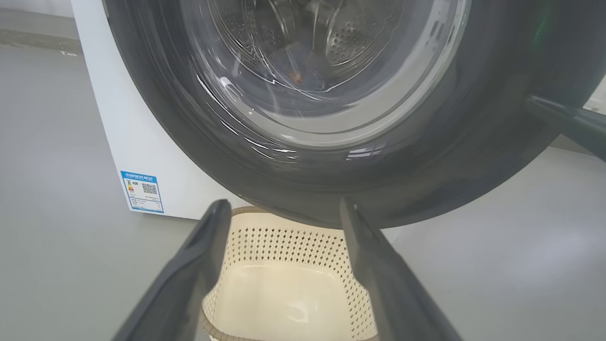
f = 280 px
the spot at (344, 303) z-depth: 0.52m
Distance (the spot at (234, 253), the spot at (564, 218)): 0.98m
the spot at (544, 172) z-depth: 1.04m
the spot at (319, 39) range from camera: 0.37m
the spot at (234, 253) camera depth: 0.52m
farther object (the spot at (515, 215) | the spot at (544, 178)): the spot at (544, 178)
sensor-to-spot at (564, 218) distance: 0.84m
